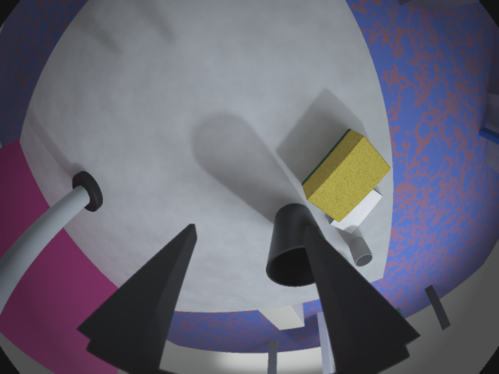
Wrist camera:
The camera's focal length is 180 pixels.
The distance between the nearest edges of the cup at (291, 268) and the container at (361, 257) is 9.0 cm.
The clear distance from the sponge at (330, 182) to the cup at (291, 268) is 1.7 cm.
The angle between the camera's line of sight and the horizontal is 61°.
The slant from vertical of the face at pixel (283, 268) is 8°.
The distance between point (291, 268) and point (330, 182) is 12.5 cm.
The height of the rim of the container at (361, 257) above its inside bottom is 3.6 cm.
